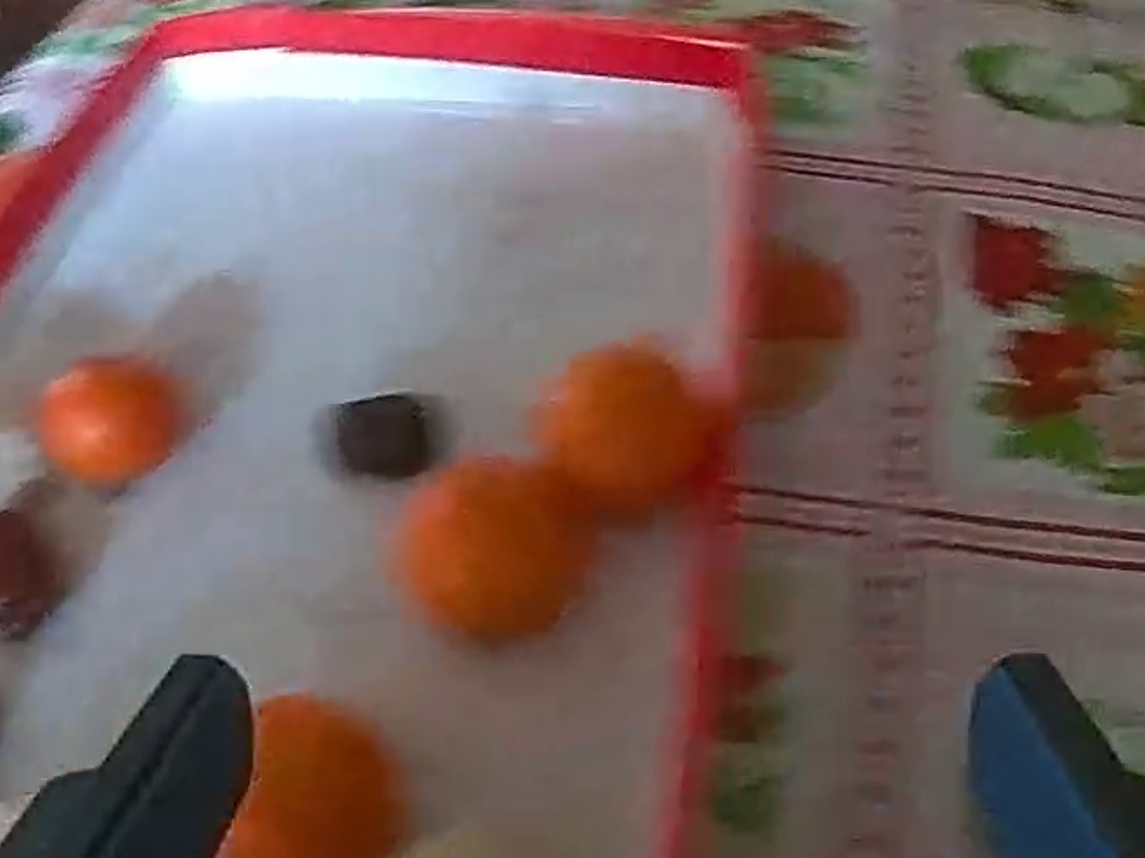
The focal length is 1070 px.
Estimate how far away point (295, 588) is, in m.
0.215
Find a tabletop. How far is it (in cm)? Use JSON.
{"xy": [1142, 569], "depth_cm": 21.4}
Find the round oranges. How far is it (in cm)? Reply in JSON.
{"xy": [491, 545], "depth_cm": 19.2}
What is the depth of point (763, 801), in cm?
18.6
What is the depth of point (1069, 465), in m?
0.234
